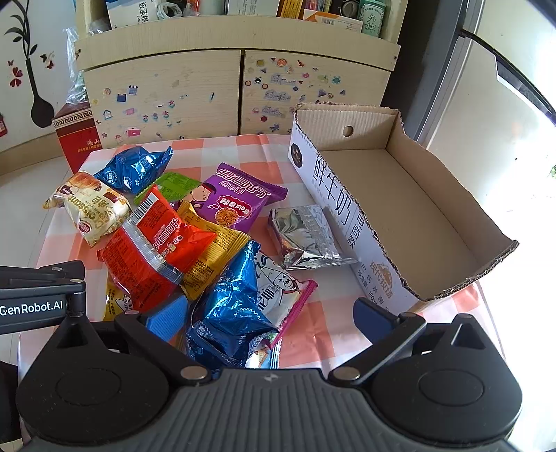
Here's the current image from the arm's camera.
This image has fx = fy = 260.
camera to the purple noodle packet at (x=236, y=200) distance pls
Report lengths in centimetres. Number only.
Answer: 25.5
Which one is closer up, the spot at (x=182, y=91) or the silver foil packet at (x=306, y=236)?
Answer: silver foil packet at (x=306, y=236)
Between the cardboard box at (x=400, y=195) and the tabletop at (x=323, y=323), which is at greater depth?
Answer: cardboard box
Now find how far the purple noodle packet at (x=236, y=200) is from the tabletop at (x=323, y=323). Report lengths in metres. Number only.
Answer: 0.145
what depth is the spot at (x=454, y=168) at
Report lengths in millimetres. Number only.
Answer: 432
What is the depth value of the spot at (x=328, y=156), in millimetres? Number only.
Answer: 369
